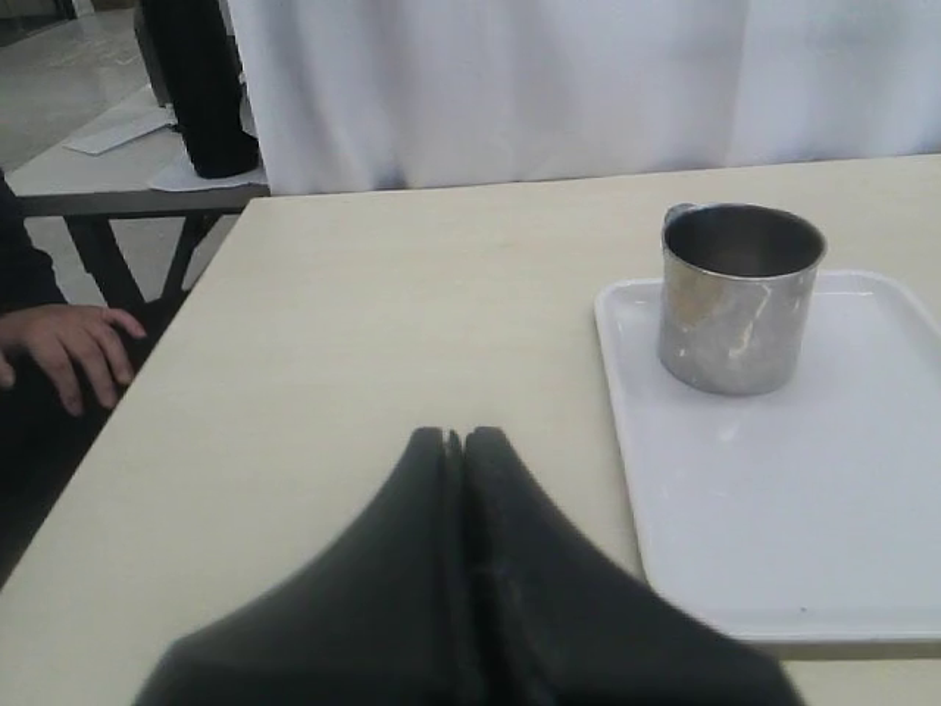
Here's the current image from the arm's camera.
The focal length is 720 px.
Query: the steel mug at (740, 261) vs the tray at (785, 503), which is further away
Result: The steel mug is more distant.
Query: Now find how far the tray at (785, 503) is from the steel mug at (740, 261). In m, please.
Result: Around 0.157 m, point to point.
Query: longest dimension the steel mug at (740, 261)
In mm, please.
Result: around 113 mm
